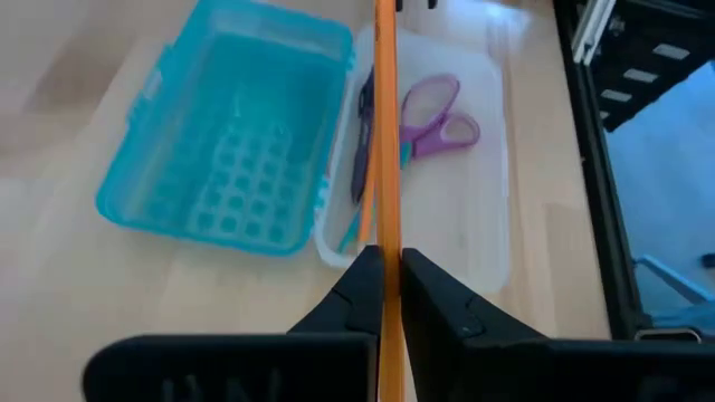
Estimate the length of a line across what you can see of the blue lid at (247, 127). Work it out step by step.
Physical size ≈ 15.4 cm
Edge pixels: (136, 101), (328, 147)
Size in the image = √((328 - 136)² + (147 - 101)²) = 197 px
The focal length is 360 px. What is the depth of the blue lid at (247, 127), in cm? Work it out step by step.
Distance from the camera = focal length · physical size / size in the image = 360 · 15.4 / 197 = 28.1 cm
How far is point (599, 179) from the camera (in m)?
0.337
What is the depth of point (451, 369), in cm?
6.1
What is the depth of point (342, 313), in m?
0.066
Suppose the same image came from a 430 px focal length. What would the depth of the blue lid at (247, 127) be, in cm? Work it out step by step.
Distance from the camera = focal length · physical size / size in the image = 430 · 15.4 / 197 = 33.6 cm
